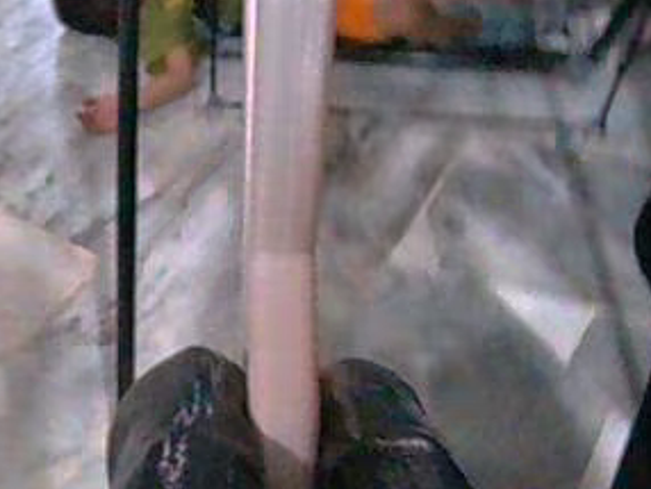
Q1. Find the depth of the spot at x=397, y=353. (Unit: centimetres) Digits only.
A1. 90.1

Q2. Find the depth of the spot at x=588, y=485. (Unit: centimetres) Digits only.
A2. 81.7

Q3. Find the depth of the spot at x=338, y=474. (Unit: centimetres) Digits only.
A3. 7.3

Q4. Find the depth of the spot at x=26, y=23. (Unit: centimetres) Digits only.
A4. 125.4

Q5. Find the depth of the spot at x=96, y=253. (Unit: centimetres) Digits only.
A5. 98.2

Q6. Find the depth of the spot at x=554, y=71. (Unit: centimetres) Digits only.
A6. 122.5

